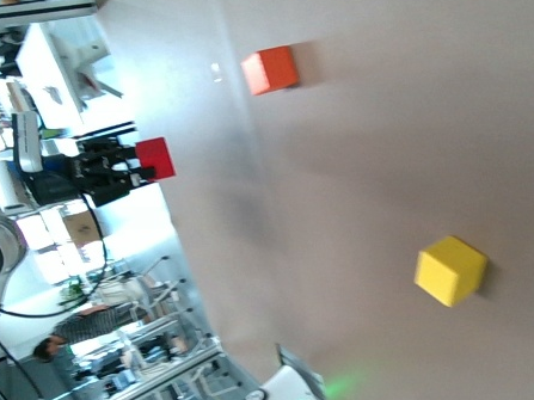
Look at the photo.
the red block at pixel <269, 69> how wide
About 0.070 metres.
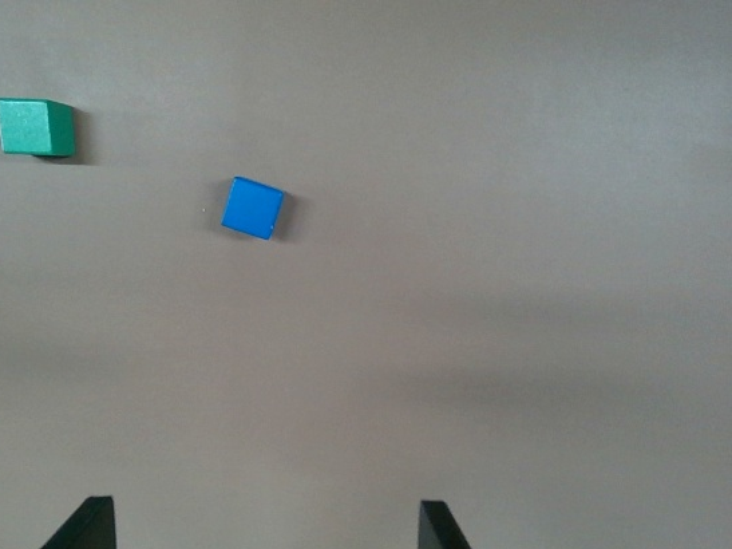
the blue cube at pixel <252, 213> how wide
About 0.051 metres.
